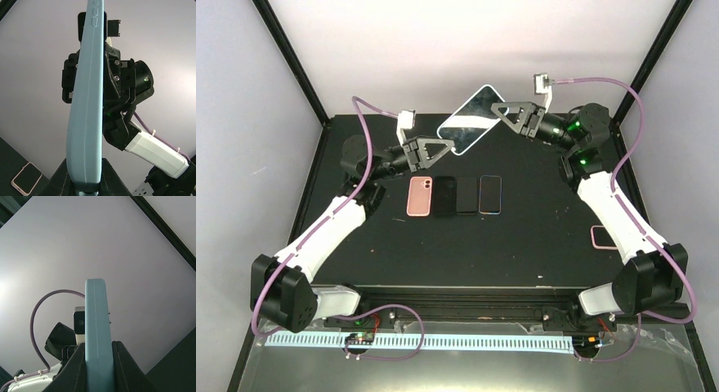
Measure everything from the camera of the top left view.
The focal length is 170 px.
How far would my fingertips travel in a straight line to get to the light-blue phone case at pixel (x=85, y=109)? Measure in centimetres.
3.9 centimetres from the fingertips.
